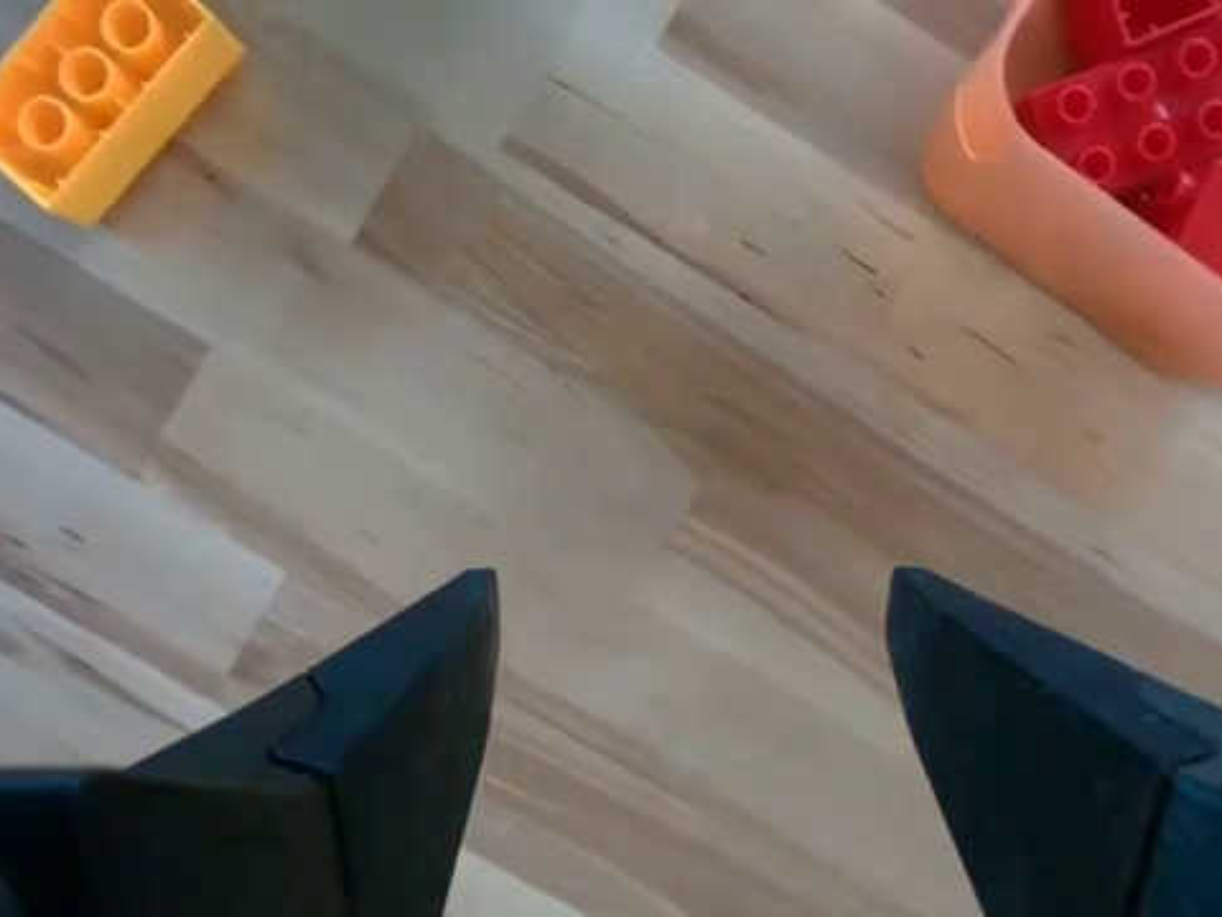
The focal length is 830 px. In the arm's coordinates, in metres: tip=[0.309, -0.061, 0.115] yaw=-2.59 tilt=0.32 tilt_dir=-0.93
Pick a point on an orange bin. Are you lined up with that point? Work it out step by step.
Orange bin: pixel (1159, 304)
Going straight down, the gripper lands at: (675, 509)
Gap right in the image ≈ 0.111 m
Gap up in the image ≈ 0.052 m
Image right, in the arm's axes = (cos(yaw), sin(yaw)) = (cos(-2.59), sin(-2.59)) = (-0.852, -0.524)
Image up, in the arm's axes = (-sin(yaw), cos(yaw)) = (0.524, -0.852)
Move = gap right × image right + gap up × image up = 0.111 × (-0.852, -0.524) + 0.052 × (0.524, -0.852) = (-0.067, -0.102) m
Target = tip + move = (0.309, -0.061) + (-0.067, -0.102) = (0.242, -0.163) m
Length of the move = √((-0.067)² + (-0.102)²) = 0.122 m
Lined up (within 0.02 m)? 0.122 ≥ 0.02, so no
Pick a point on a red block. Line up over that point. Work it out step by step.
Red block: pixel (1154, 113)
Going straight down, the gripper lands at: (675, 509)
Gap right in the image ≈ 0.121 m
Gap up in the image ≈ 0.103 m
Image right, in the arm's axes = (cos(yaw), sin(yaw)) = (cos(-2.59), sin(-2.59)) = (-0.852, -0.524)
Image up, in the arm's axes = (-sin(yaw), cos(yaw)) = (0.524, -0.852)
Move = gap right × image right + gap up × image up = 0.121 × (-0.852, -0.524) + 0.103 × (0.524, -0.852) = (-0.049, -0.151) m
Target = tip + move = (0.309, -0.061) + (-0.049, -0.151) = (0.260, -0.212) m
Length of the move = √((-0.049)² + (-0.151)²) = 0.159 m
Already lined up (within 0.02 m)? 0.159 ≥ 0.02, so no
